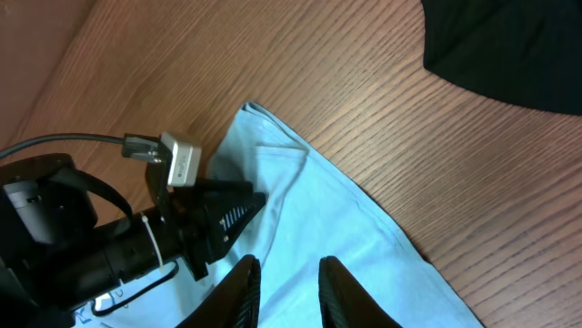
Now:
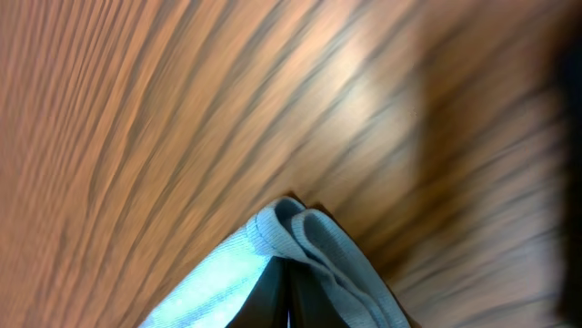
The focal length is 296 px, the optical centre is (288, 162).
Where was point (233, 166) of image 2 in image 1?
[337, 27]
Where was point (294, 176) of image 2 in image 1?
[357, 29]
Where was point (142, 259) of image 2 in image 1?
[287, 69]
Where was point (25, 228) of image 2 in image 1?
[225, 64]
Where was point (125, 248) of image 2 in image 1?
[281, 65]
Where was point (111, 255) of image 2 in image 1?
[271, 70]
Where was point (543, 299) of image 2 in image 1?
[422, 58]
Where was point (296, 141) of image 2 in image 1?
[360, 18]
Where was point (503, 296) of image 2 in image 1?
[412, 60]
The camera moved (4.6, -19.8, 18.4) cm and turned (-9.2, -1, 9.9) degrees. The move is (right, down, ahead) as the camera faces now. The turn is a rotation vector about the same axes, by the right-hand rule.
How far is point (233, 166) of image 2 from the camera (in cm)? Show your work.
In image 1: (337, 27)
Lens distortion: small
Corrected for the turn = (337, 27) rotated by (9.2, 1, -9.9) degrees = (317, -44)
Disparity in y = -44 - 166 = -210 px
Pixels from centre = -44 - 162 = -206 px
Depth = (focal length × move down - pixels from centre × move ahead) / disparity = (296 × (-19.8) - (-206) × 18.4) / (-210) = (-5860.8 - (-3790.4)) / (-210) = -2070.4 / (-210) = 9.9 cm
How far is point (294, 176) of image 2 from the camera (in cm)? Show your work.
In image 1: (357, 29)
Lens distortion: small
Corrected for the turn = (357, 29) rotated by (9.2, 1, -9.9) degrees = (339, -45)
Disparity in y = -45 - 176 = -221 px
Pixels from centre = -45 - 162 = -207 px
Depth = (focal length × move down - pixels from centre × move ahead) / disparity = (296 × (-19.8) - (-207) × 18.4) / (-221) = (-5860.8 - (-3808.8)) / (-221) = -2052 / (-221) = 9.3 cm
